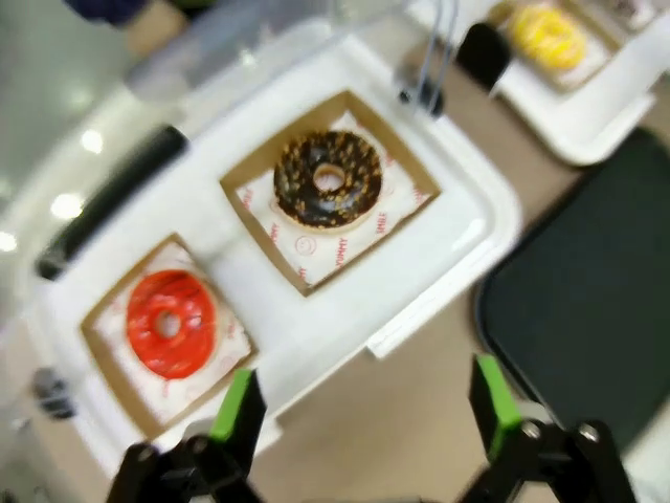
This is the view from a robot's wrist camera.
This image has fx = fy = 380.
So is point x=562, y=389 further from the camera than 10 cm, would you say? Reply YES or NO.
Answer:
YES
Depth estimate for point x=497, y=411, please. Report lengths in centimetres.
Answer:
~10.4 cm
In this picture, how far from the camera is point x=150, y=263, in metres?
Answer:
~0.315 m
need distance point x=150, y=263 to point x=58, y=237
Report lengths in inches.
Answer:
~7.5 in
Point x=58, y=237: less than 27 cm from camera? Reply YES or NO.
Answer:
YES
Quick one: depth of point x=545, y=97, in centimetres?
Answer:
~33.3 cm
